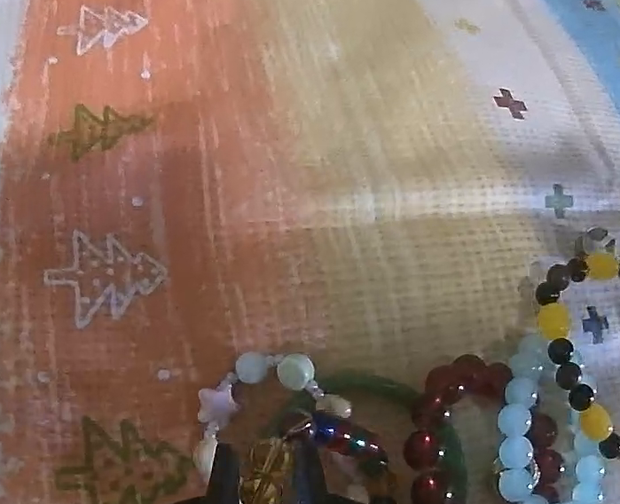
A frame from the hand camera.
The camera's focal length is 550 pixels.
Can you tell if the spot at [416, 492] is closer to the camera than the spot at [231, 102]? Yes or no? yes
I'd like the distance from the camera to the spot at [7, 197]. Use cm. 18.3 cm from the camera.
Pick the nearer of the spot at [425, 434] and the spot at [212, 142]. The spot at [425, 434] sits closer.
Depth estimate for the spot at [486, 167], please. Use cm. Estimated at 23.2 cm.
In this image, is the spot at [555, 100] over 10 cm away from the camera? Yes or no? yes
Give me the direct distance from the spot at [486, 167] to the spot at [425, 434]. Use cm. About 12.6 cm, straight-line.
